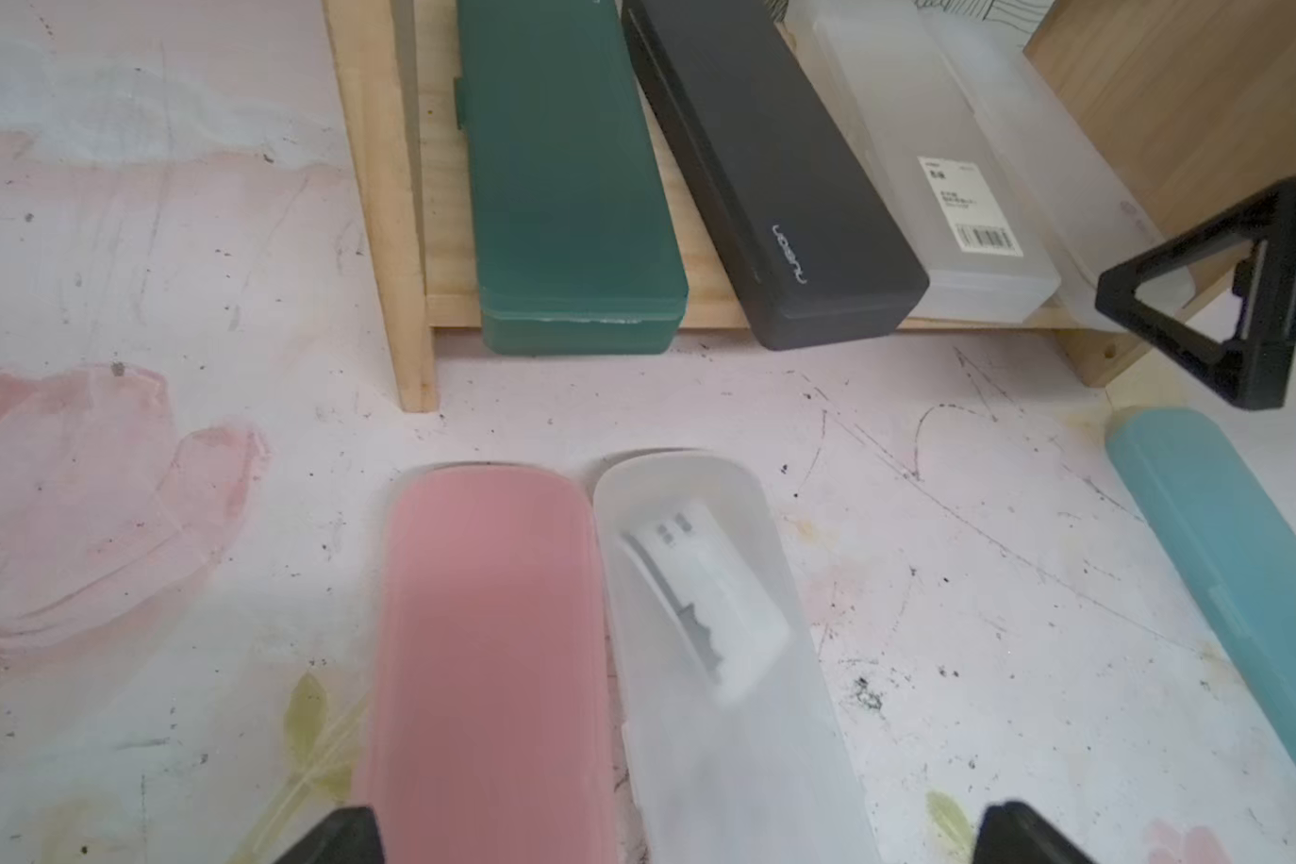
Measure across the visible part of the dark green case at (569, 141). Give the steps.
True size ≈ 6.8 cm
Edges: (469, 153), (647, 133)
Apparent size = √((647 − 469)² + (153 − 133)²) = 179 px
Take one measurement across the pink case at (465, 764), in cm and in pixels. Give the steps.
True size ≈ 7.5 cm
Edges: (363, 764), (610, 764)
Apparent size = 610 − 363 = 247 px
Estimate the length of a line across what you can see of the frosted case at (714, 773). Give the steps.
True size ≈ 8.2 cm
Edges: (634, 793), (842, 743)
Apparent size = √((842 − 634)² + (793 − 743)²) = 214 px
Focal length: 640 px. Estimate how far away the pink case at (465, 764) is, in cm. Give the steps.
Distance = focal length × true size ÷ apparent size = 640 × 7.5 ÷ 247 = 19.4 cm
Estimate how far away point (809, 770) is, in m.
0.239
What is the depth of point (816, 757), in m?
0.241
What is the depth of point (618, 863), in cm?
20.1
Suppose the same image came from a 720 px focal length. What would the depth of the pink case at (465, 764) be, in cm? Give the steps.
Distance = focal length × true size ÷ apparent size = 720 × 7.5 ÷ 247 = 21.9 cm
